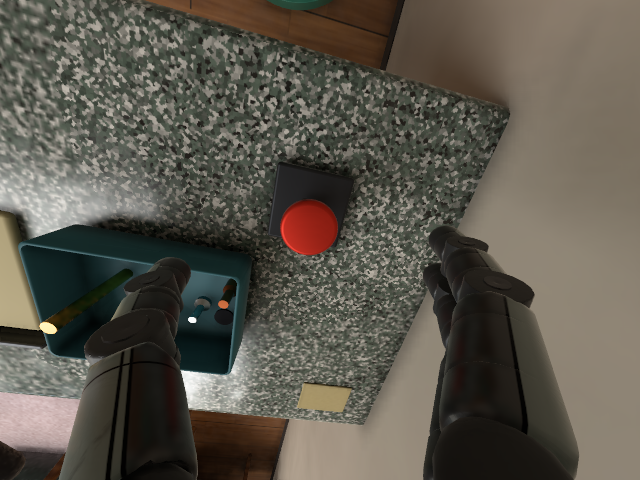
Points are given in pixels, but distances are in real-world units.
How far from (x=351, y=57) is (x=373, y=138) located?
843mm

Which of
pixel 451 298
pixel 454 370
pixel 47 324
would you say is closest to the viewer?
pixel 454 370

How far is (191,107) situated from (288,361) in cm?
38.4

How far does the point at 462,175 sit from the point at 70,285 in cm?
50.9

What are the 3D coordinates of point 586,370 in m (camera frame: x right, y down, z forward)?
(0.182, 0.089, 0.155)

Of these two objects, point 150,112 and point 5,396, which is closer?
point 150,112

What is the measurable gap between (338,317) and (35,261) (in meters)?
0.364

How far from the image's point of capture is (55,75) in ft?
0.730

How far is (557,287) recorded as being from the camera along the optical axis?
0.591 feet

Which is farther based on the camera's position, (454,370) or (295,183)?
(295,183)

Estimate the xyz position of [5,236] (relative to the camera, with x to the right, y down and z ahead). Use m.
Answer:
(-0.375, -0.004, 0.270)

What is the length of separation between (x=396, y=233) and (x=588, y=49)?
0.225 m

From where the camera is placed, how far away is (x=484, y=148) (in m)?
0.265

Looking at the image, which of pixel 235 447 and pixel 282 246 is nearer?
pixel 282 246

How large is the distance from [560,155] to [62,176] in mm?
506

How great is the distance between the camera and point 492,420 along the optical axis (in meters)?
0.037

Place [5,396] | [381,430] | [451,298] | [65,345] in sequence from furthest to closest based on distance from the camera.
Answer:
[5,396], [381,430], [65,345], [451,298]

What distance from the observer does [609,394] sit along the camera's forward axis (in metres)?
0.142

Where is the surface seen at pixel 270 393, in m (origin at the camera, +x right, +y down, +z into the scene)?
(-0.090, 0.281, 0.413)

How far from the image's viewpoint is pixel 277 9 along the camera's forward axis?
801mm

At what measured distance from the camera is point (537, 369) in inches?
1.72

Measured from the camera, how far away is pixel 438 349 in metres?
0.295

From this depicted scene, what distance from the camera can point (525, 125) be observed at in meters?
0.234
